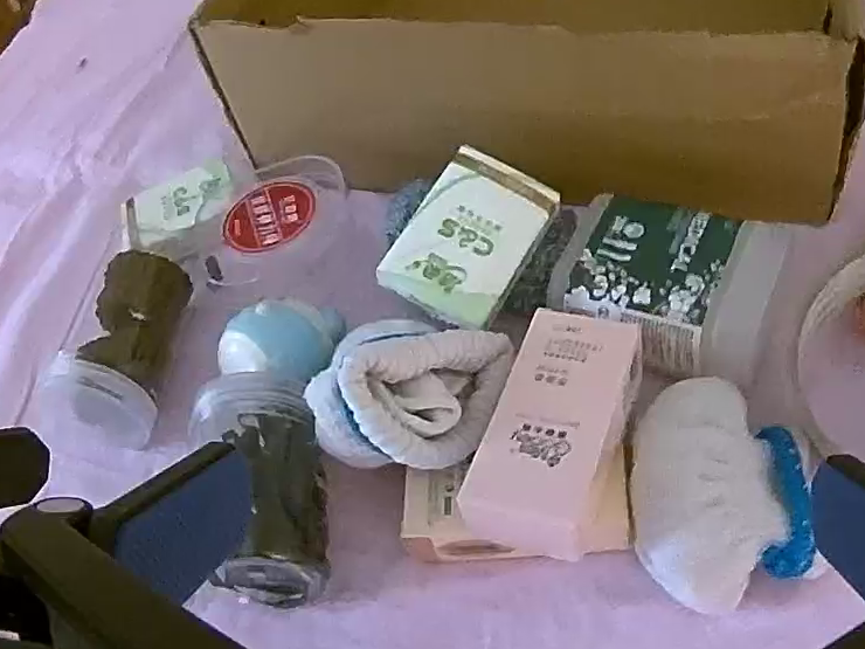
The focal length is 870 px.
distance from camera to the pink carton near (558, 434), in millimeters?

I'd say 271 mm.

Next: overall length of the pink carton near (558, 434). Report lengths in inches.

I'd put the pink carton near (558, 434) at 3.3 in.

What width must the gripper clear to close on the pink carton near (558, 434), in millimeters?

It's about 40 mm across.

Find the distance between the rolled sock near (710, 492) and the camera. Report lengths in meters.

I'd say 0.267 m.

